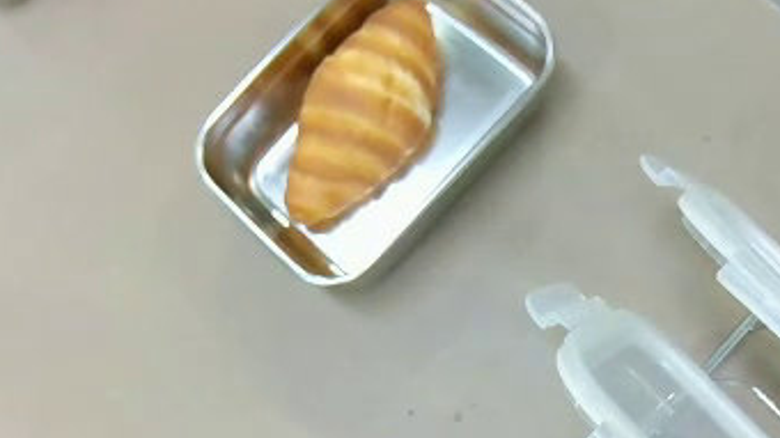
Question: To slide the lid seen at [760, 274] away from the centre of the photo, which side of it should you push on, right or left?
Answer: Left.

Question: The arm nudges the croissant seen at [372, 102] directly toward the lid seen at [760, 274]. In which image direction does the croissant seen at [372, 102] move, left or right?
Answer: Right.

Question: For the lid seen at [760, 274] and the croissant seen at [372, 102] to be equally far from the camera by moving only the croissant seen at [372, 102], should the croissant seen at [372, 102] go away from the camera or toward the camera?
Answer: Toward the camera.

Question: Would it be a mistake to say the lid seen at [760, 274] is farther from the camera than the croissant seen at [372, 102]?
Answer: Yes.

